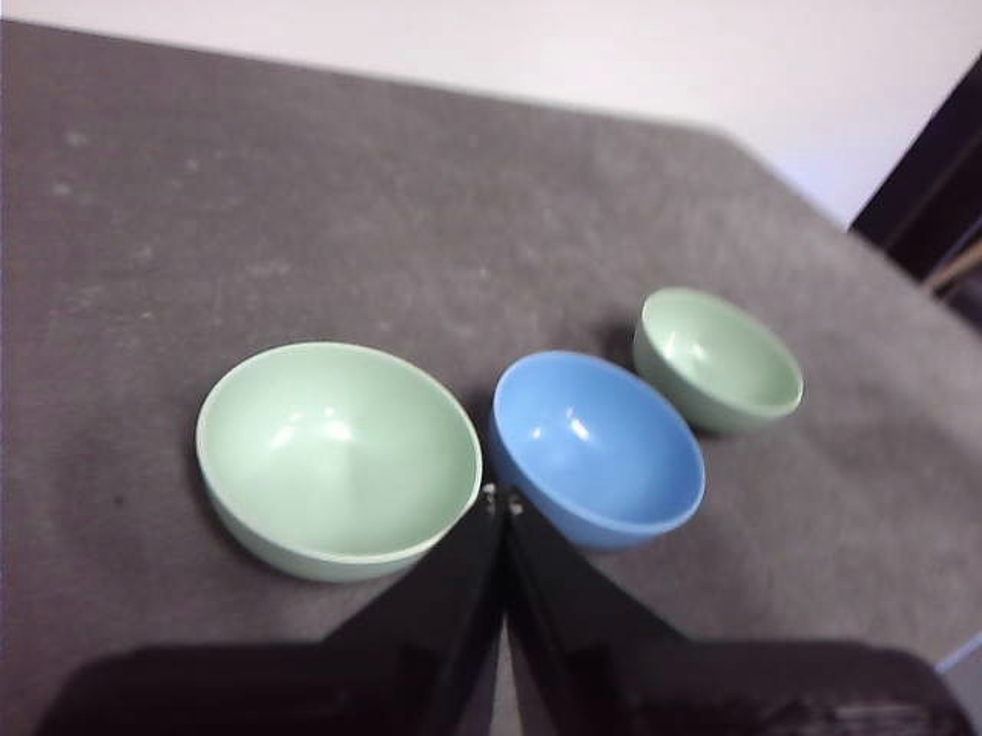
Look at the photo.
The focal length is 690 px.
Compared with the fingertips, the blue bowl seen at (602, 453) sits off to the side by 6.8 cm to the right.
Relative to the camera, the green bowl seen at (339, 459) sits at a depth of 39.8 cm.
With the gripper as reference, the green bowl seen at (339, 459) sits to the left.
For the fingertips to be even with the blue bowl seen at (602, 453), the arm must advance 30.9 cm.
